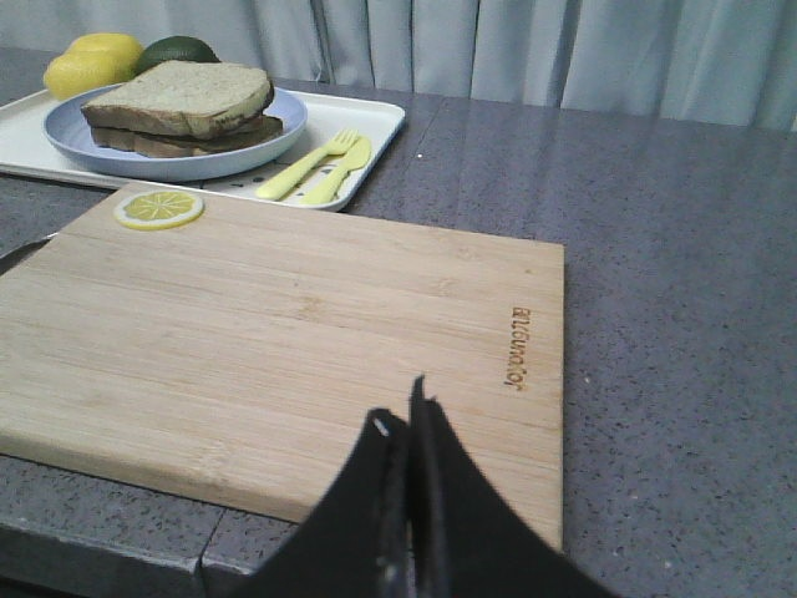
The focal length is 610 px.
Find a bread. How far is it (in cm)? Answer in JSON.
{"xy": [201, 100], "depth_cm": 50.9}
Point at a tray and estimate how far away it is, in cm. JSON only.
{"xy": [29, 155], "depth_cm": 54.5}
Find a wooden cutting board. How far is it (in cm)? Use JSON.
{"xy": [206, 360], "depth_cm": 30.8}
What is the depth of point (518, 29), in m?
0.698
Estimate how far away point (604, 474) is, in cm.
28.0
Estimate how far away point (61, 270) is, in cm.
37.0
